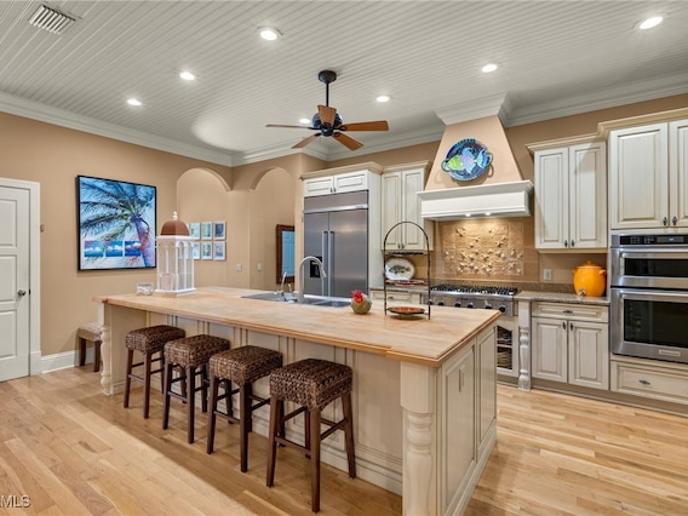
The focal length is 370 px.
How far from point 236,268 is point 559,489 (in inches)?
207

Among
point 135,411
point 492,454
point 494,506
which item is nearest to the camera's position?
point 494,506

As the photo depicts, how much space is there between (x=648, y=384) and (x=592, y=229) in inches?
55.4

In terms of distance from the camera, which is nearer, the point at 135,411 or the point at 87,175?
the point at 135,411

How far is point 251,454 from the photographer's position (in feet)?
7.99

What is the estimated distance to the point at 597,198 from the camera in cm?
360

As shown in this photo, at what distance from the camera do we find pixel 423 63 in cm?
318

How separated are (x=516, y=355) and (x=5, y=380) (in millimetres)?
5162

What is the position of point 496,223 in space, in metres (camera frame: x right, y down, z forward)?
(1.77, -0.40, 4.43)

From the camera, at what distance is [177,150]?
533 centimetres

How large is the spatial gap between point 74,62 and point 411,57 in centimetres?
284

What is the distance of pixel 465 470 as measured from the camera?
204 cm

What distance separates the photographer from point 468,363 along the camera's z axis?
2062mm

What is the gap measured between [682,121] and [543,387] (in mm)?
2537

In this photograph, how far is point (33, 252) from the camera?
3934 millimetres

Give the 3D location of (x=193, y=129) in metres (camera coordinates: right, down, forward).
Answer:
(-1.96, -1.67, 4.80)

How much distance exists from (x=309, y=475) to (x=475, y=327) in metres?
1.31

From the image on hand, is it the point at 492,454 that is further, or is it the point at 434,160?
the point at 434,160

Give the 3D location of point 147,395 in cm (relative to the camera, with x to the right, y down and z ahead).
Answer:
(-155, 108, 291)

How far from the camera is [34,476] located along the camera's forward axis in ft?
7.02

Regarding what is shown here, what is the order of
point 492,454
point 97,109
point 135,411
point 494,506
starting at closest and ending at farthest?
point 494,506 → point 492,454 → point 135,411 → point 97,109

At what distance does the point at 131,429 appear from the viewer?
2.74 metres

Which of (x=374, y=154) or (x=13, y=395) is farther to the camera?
(x=374, y=154)
